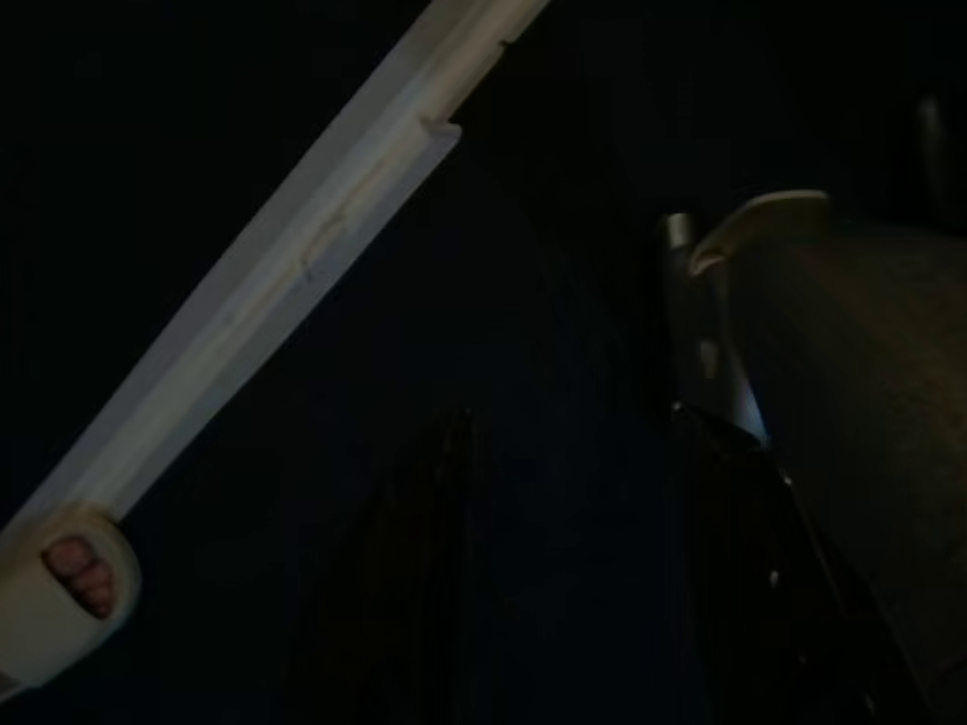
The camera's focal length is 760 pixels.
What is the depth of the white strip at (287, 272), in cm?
57.4
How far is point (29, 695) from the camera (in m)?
0.720
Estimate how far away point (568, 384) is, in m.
0.656
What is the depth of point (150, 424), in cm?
64.3
